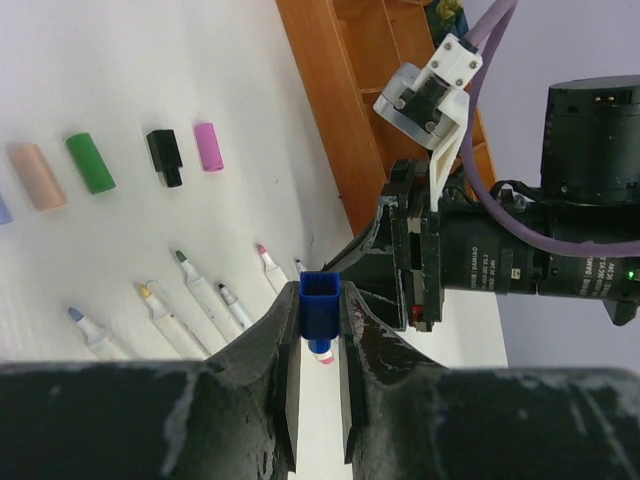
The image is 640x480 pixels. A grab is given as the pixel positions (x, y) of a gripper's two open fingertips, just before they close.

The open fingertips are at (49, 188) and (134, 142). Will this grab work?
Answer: No

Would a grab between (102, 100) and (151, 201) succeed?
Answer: No

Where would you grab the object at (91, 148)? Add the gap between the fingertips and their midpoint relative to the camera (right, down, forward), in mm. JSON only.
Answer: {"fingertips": [[52, 91], [125, 233]], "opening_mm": 79, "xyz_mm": [-125, -39, 204]}

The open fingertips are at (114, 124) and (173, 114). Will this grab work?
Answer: No

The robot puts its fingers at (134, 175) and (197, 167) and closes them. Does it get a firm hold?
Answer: Yes

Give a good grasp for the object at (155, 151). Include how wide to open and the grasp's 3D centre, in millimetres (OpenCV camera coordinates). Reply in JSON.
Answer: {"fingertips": [[135, 163], [191, 158]], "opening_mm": 36, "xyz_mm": [-97, -47, 234]}

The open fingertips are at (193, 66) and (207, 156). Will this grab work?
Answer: No

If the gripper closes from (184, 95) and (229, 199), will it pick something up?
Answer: Yes

